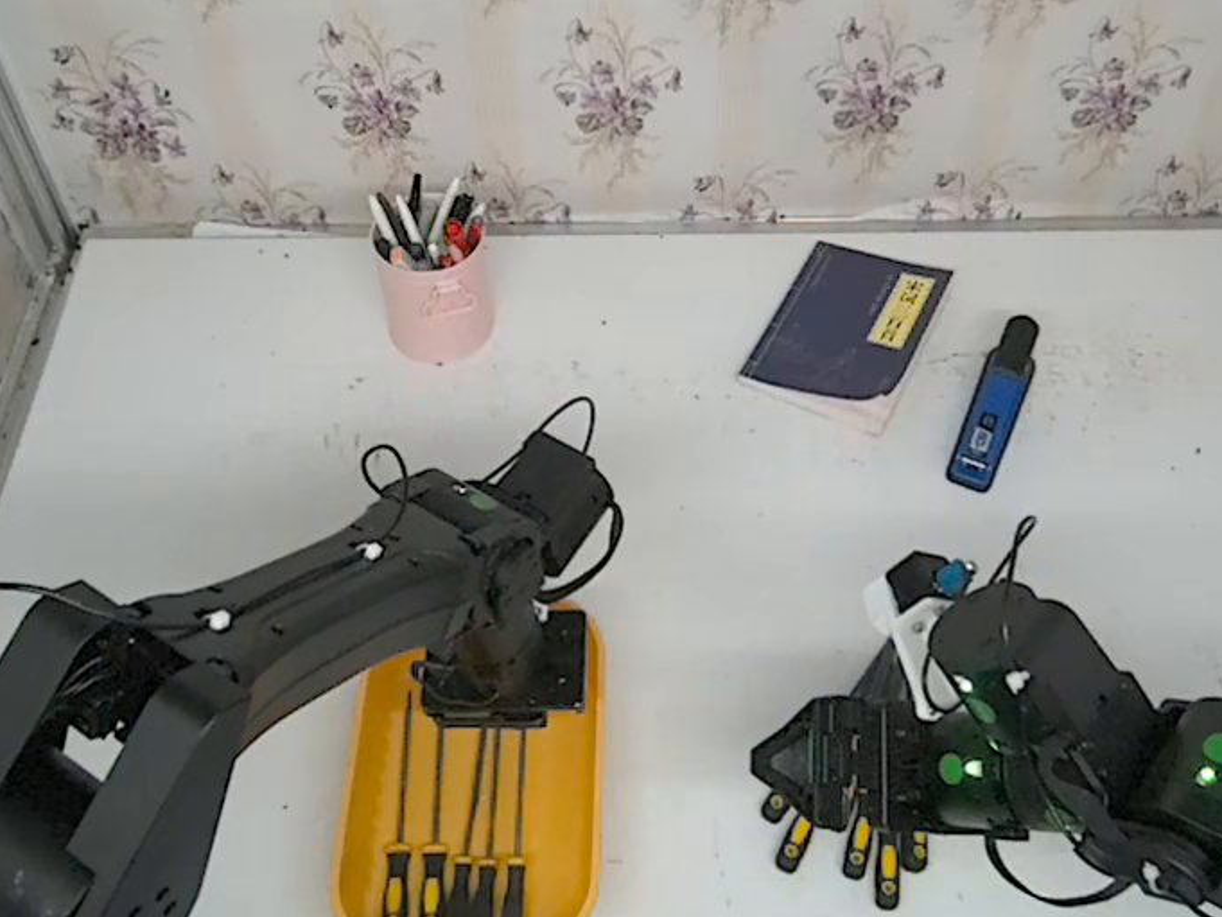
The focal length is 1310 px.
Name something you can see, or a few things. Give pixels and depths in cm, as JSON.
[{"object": "blue black handheld device", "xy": [995, 408], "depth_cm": 106.0}, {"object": "pink pen cup", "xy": [454, 309], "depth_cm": 106.9}, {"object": "dark blue notebook", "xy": [842, 341], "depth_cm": 113.1}]
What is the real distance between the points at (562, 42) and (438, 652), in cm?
55.2
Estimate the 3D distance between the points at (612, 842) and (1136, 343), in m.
0.625
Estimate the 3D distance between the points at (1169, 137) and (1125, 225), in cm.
10.4
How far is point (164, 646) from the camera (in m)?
0.497
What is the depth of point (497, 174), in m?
1.228
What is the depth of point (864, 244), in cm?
123.7
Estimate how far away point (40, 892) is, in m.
0.461
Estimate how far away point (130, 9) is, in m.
1.077
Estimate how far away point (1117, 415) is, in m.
1.108
